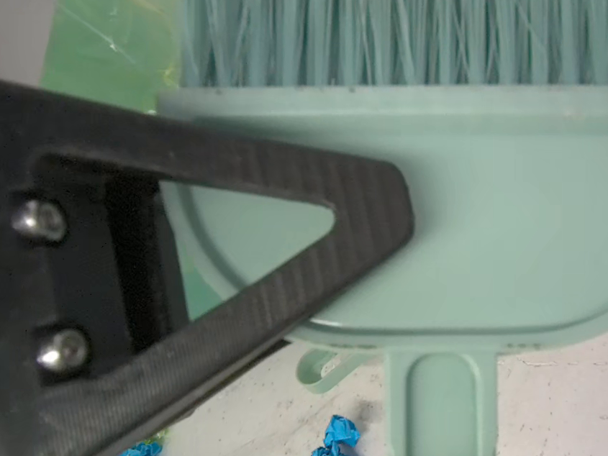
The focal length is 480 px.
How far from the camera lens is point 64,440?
0.09m

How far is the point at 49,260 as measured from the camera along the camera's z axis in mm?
96

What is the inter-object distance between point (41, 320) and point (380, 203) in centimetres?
5.9

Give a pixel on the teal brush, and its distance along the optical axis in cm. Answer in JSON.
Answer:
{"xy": [541, 218], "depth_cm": 9.1}

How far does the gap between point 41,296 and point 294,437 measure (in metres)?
0.29

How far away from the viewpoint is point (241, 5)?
0.12 meters

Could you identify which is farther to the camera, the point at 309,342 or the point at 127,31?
the point at 127,31

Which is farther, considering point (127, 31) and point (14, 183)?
point (127, 31)

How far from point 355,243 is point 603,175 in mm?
52

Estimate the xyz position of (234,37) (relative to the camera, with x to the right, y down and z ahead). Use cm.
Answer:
(-1.3, -3.7, 11.4)

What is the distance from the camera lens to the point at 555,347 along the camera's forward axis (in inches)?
3.50

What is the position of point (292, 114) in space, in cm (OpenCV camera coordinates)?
(-0.1, -2.1, 10.6)

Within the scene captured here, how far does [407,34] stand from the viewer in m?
0.10

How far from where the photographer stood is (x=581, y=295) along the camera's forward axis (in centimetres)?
8.8

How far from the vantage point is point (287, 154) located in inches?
3.89

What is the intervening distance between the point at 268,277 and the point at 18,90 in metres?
0.05

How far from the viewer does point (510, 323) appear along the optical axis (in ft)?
0.30

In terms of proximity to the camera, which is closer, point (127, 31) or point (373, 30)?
point (373, 30)
